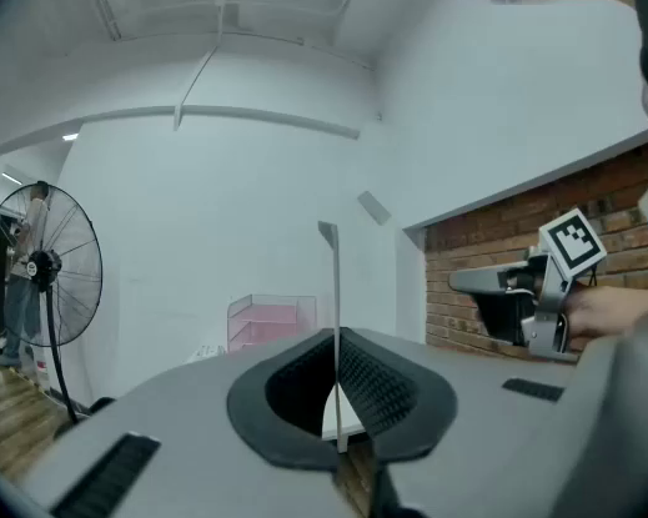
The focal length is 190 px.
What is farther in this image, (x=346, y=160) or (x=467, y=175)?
(x=346, y=160)

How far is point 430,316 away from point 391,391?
1.05 metres

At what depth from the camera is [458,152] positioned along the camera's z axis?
601 mm

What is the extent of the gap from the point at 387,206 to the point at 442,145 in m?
0.43

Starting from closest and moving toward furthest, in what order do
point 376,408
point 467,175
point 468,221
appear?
point 376,408
point 467,175
point 468,221

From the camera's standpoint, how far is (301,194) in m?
1.02

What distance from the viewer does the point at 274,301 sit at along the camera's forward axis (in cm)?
88.9

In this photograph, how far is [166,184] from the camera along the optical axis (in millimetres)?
827

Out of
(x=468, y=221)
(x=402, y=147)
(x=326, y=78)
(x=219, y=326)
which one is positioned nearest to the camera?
(x=468, y=221)

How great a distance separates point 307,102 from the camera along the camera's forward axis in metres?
1.03

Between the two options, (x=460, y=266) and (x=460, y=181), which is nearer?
(x=460, y=181)

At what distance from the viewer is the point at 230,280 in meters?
0.89

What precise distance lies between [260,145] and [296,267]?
0.76 m

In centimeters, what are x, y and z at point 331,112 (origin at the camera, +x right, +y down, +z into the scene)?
(3.9, -99.1, 106.4)

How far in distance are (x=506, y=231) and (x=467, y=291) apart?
2.126ft

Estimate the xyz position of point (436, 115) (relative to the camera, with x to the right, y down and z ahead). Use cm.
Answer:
(55.1, -70.5, 68.3)

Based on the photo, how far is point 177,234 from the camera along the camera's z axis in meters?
0.83

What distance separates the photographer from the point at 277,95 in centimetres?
97.6

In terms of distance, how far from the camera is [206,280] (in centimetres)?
85.7

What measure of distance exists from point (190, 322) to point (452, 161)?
1422 mm

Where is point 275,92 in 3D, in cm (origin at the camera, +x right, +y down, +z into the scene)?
(-34.5, -110.0, 97.3)

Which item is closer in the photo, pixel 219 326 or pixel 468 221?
pixel 468 221

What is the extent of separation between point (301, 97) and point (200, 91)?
2.265 feet
